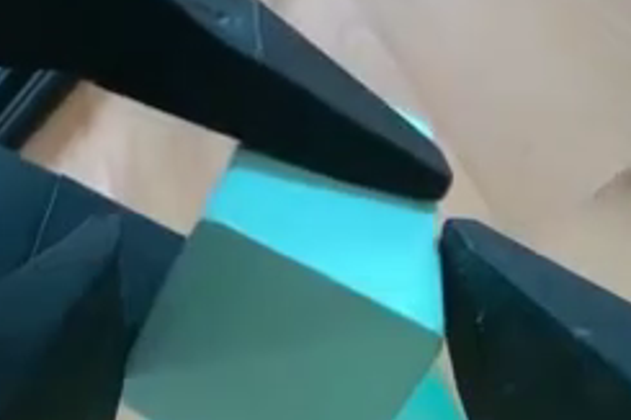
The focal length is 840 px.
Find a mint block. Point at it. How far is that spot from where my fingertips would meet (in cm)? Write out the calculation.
Where the fingertips would meet: pixel (290, 255), depth ≈ 11.0 cm
Mint block: pixel (282, 333), depth ≈ 10.1 cm
Forward = object depth − fingertip depth = 10.1 − 11.0 = -0.9 cm
Right of the fingertips ≈ -0.2 cm
Down from the fingertips ≈ 0.8 cm
Distance = √(forward² + right² + down²) = √((-0.9)² + (-0.2)² + 0.8²) = 1.2 cm
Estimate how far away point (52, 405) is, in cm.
7.0
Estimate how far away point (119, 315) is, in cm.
9.4
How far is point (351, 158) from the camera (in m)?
0.112
